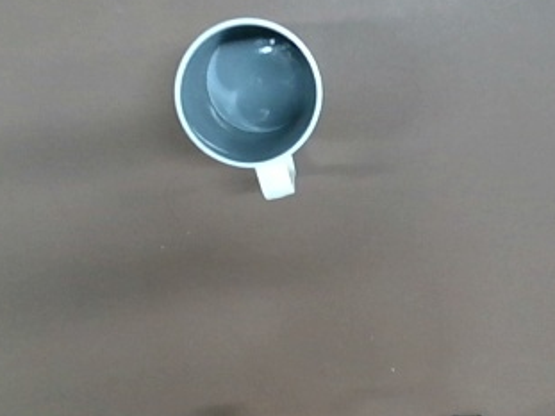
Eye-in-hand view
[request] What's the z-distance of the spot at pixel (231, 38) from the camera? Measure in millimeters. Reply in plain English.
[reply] The camera is separated from the spot at pixel (231, 38) by 450 millimetres.
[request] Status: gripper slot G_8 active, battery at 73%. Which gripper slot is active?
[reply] The active gripper slot is G_8.
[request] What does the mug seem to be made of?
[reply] Glazed ceramic.
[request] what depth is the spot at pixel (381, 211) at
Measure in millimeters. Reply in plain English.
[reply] The spot at pixel (381, 211) has a depth from the camera of 489 millimetres.
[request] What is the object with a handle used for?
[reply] It is normally used for drinking hot drinks such as coffee or tea.
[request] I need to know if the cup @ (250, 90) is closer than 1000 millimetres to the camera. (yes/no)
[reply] Yes
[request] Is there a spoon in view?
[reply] No, there isn't.
